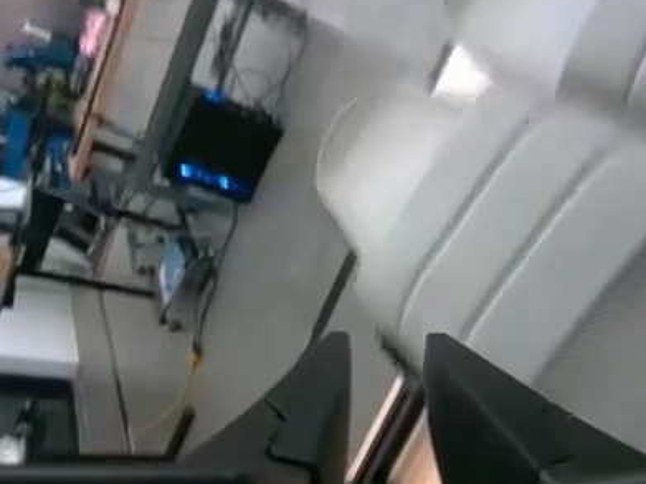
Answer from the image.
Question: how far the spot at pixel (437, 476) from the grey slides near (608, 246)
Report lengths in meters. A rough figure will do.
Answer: 0.4

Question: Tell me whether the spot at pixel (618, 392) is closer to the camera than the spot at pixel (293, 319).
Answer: yes

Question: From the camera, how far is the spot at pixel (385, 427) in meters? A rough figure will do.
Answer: 0.5

